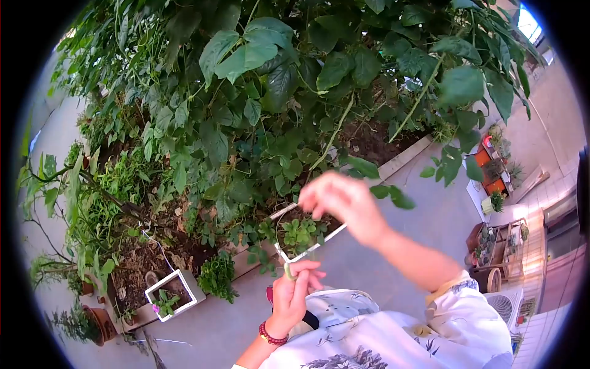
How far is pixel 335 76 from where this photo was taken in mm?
296

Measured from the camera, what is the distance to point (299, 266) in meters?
0.292

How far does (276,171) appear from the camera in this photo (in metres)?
0.766

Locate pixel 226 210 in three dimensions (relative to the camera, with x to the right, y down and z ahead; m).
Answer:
(-0.298, 0.063, 0.679)

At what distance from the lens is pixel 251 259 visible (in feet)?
3.725

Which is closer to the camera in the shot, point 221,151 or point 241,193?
point 221,151

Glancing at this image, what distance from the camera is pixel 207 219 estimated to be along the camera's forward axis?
1277 mm

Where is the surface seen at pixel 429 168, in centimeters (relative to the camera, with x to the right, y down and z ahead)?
(30.9, -6.3, 38.9)

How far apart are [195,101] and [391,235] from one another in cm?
52.0

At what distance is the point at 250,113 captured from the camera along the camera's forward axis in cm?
36.4

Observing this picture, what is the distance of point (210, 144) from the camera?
39.9 centimetres

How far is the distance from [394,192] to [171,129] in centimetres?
62.1

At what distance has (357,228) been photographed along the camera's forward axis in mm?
248

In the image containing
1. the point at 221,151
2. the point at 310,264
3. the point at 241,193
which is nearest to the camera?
the point at 310,264

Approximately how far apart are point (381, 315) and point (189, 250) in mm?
1392

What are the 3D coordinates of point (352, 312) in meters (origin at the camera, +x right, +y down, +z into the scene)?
(0.119, 0.293, 0.393)

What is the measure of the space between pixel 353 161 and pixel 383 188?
114 millimetres

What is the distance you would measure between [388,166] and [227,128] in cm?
154.6

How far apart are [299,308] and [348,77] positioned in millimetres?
447

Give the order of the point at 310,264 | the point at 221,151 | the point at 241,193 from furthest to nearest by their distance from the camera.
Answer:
the point at 241,193 → the point at 221,151 → the point at 310,264

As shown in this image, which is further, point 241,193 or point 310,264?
point 241,193

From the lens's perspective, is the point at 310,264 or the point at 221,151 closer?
the point at 310,264

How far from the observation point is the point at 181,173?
0.421 meters
